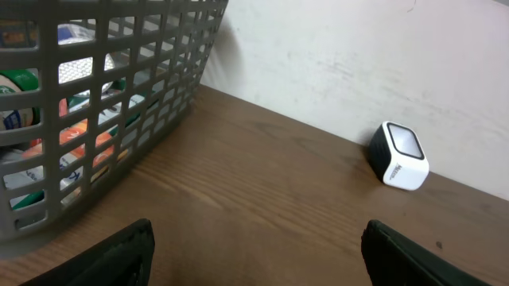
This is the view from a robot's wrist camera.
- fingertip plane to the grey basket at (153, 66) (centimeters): 18.7
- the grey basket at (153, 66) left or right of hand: left
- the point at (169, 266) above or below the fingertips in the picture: below
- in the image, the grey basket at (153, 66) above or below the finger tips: above
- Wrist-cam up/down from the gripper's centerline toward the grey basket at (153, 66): up
